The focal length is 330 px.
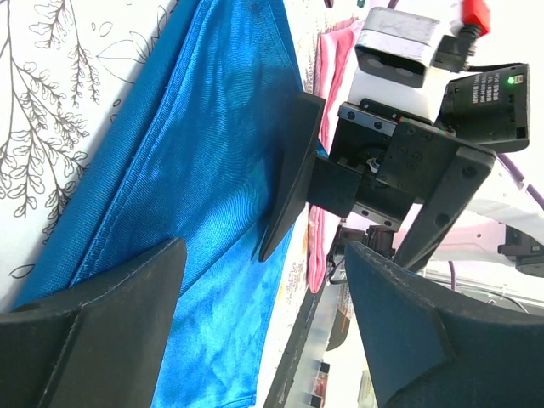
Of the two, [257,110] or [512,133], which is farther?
[512,133]

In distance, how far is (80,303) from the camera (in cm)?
7.6

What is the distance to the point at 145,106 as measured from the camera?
4.60 inches

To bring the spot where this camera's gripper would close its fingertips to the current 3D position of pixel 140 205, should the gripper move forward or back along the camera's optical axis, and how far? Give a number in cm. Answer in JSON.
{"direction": "back", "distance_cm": 2.5}

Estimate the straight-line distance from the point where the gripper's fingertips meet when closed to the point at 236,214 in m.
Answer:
0.06

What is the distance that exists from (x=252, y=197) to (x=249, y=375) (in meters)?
0.16

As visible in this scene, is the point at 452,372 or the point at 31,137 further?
the point at 31,137

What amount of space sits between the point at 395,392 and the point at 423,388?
0.063 feet

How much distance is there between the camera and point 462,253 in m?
0.53

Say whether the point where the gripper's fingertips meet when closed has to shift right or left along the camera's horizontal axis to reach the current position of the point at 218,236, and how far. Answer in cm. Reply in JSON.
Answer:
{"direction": "left", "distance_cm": 2.5}

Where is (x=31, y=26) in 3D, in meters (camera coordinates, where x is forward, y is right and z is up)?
(0.081, -0.058, 0.045)

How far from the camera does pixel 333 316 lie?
104.4 cm

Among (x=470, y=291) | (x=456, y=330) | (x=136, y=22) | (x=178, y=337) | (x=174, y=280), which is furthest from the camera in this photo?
(x=470, y=291)

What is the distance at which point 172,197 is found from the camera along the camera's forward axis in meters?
0.14

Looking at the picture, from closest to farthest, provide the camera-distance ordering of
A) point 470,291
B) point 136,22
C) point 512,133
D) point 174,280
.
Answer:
point 136,22 < point 174,280 < point 512,133 < point 470,291

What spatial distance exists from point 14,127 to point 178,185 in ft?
0.23

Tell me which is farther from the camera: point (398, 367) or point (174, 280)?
point (174, 280)

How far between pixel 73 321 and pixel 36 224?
38mm

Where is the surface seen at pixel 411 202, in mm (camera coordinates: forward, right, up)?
(254, 112, 3)

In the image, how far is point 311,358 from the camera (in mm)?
709

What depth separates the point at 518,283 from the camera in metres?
0.90

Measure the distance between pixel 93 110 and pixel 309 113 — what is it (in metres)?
0.15

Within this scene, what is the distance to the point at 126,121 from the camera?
0.363ft

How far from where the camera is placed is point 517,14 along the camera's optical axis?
2.148ft

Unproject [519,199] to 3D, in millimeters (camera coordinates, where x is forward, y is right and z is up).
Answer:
(346, 267, 8)

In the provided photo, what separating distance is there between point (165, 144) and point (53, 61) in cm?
4.8

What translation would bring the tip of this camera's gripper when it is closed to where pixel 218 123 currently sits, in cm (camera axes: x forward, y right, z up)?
(1.9, -2.2, 6.0)
